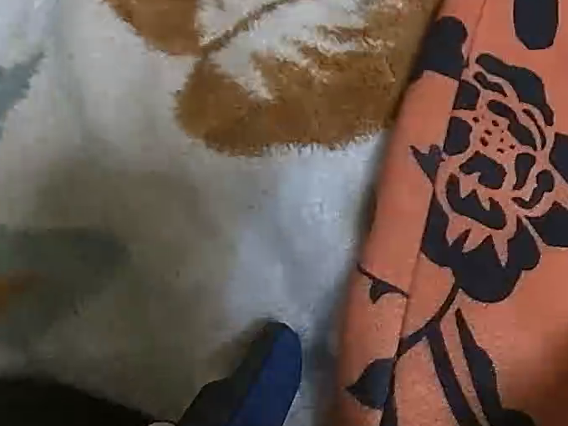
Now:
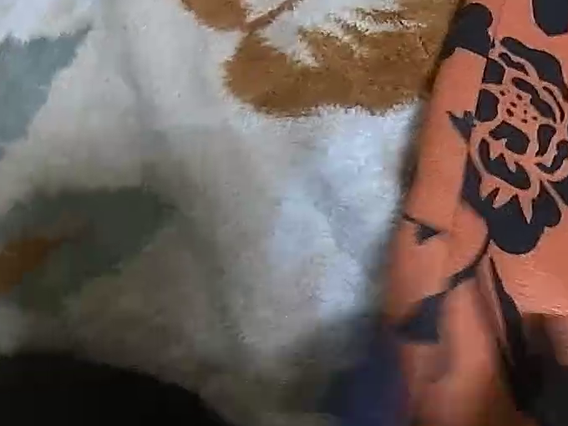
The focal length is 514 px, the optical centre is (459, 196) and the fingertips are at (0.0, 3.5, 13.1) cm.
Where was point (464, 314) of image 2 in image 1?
[425, 375]
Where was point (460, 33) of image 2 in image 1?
[430, 53]
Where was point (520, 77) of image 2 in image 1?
[497, 99]
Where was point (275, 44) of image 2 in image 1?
[227, 71]
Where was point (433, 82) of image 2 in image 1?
[399, 111]
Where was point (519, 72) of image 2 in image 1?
[496, 94]
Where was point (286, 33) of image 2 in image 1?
[239, 59]
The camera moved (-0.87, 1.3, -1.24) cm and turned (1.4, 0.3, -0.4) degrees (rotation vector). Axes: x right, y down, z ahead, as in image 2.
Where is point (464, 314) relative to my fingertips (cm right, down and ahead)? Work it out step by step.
Same point in image 1: (425, 375)
Lens distortion: small
Corrected for the turn = (425, 375) rotated by (-1.4, -0.3, 0.4) degrees = (421, 389)
Shift in y = 389 - 314 = 75 px
Pixels from centre = 389 - 196 = 193 px
Depth = (focal length · move down - pixels from centre · move ahead) / shift = (514 · 1.3 - 193 · (-1.24)) / 75 = (668.2 - (-239.32)) / 75 = 907.52 / 75 = 12.1 cm
Right of the camera = (x - centre x) · depth / focal length = (464 - 459) · 12.1 / 514 = 0.1 cm
Down from the camera = (y - centre y) · depth / focal length = (314 - 196) · 12.1 / 514 = 2.8 cm
From the fingertips = (right, down, depth) - fingertips = (0.1, 2.8, 12.1) - (0.0, 3.5, 13.1) = (0.1, -0.7, -1.0) cm
Is that point where the fingertips would close? yes
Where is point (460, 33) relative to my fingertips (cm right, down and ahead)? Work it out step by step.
Same point in image 1: (430, 53)
Lens distortion: small
Corrected for the turn = (430, 53) rotated by (-1.4, -0.3, 0.4) degrees = (428, 66)
Shift in y = 66 - 33 = 33 px
Pixels from centre = 66 - 196 = -130 px
Depth = (focal length · move down - pixels from centre · move ahead) / shift = (514 · 1.3 - (-130) · (-1.24)) / 33 = (668.2 - 161.2) / 33 = 507 / 33 = 15.4 cm
Right of the camera = (x - centre x) · depth / focal length = (460 - 459) · 15.4 / 514 = 0.0 cm
Down from the camera = (y - centre y) · depth / focal length = (33 - 196) · 15.4 / 514 = -4.9 cm
From the fingertips = (right, down, depth) - fingertips = (0.0, -4.9, 15.4) - (0.0, 3.5, 13.1) = (0.0, -8.4, 2.3) cm
Is that point where the fingertips would close? no
